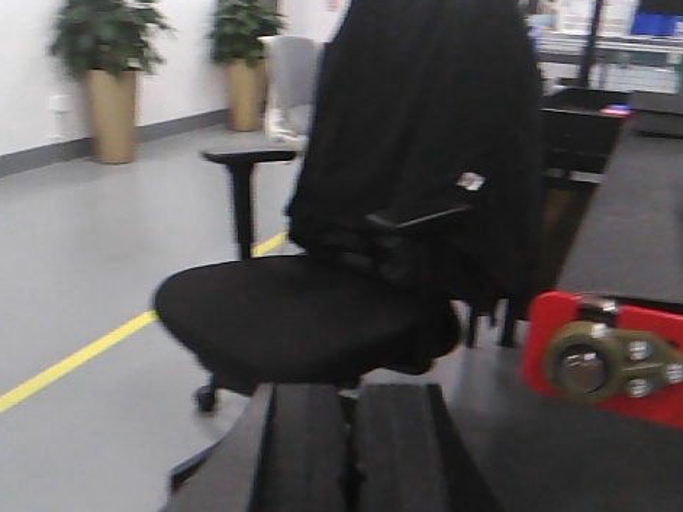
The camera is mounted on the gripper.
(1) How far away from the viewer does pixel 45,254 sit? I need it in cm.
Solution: 283.8 cm
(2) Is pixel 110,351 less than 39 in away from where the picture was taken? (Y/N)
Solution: N
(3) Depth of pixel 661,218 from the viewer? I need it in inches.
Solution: 34.9 in
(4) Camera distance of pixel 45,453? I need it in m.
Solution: 1.659 m
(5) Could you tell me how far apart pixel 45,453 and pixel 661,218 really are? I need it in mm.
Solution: 1409 mm
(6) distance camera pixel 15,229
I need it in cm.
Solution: 308.9 cm
